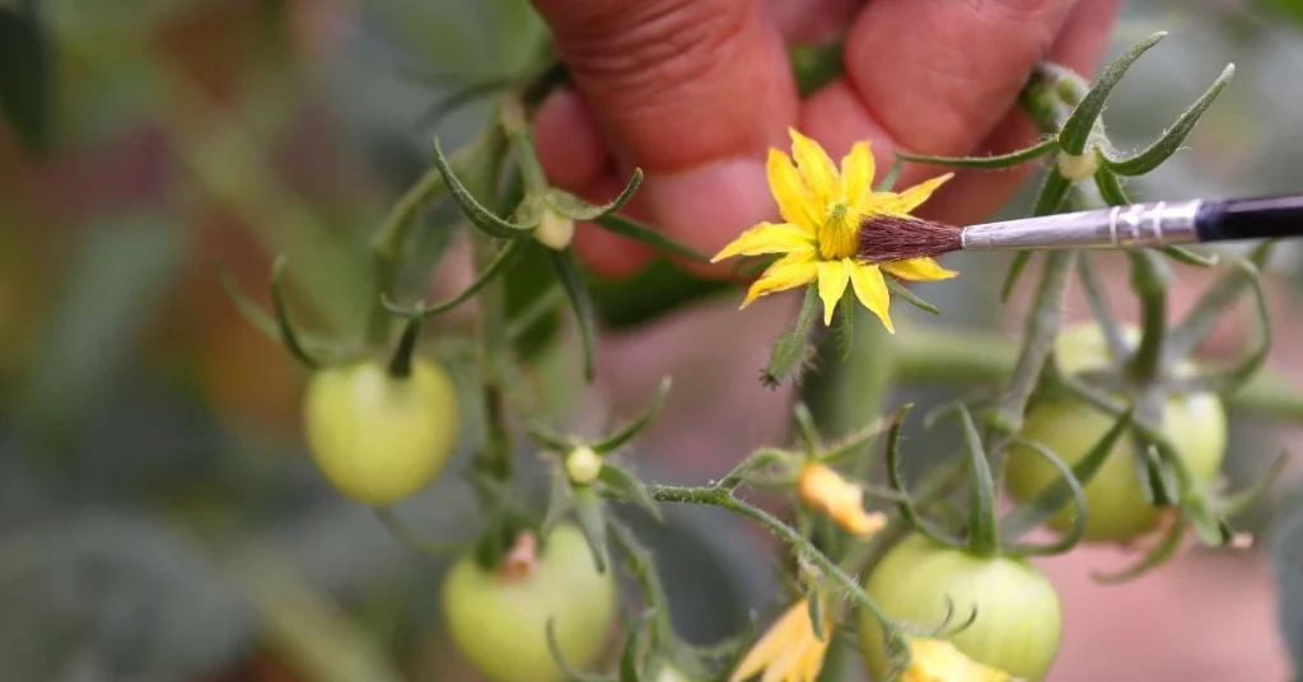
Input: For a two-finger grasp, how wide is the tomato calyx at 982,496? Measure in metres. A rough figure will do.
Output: 0.02 m.
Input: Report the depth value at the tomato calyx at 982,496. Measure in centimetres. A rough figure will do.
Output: 19 cm.
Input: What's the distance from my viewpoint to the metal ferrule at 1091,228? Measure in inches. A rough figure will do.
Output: 7 in.
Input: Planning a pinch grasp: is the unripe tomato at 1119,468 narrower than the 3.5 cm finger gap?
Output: Yes.
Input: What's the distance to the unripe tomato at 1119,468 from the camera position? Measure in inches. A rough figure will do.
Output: 8 in.
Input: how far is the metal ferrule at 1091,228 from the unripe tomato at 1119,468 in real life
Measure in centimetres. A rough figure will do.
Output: 5 cm.
